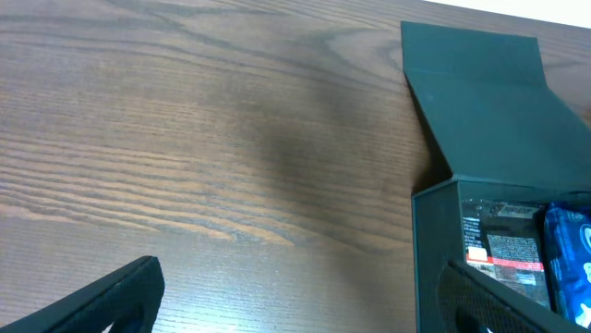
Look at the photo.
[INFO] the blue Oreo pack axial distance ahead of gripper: 17.7 cm.
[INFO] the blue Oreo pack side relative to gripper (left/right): Right.
